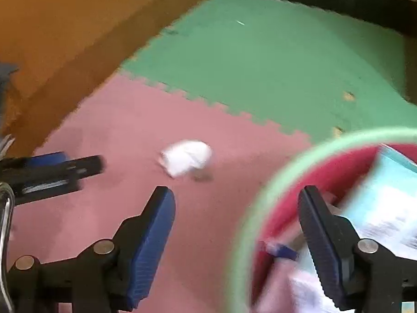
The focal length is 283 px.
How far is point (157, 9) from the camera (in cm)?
72.4
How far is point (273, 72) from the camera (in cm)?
63.6
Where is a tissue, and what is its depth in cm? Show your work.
Location: (186, 157)
Edges: (180, 141), (190, 171)
Span in the image = √((190 − 180)² + (171 − 141)²) = 32 px
Actual span ≈ 5.2 cm
Depth = focal length × actual span / span in the image = 283 × 5.2 / 32 = 46.0 cm
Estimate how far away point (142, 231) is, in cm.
8.4
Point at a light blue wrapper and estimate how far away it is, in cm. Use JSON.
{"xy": [416, 214], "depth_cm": 16.0}
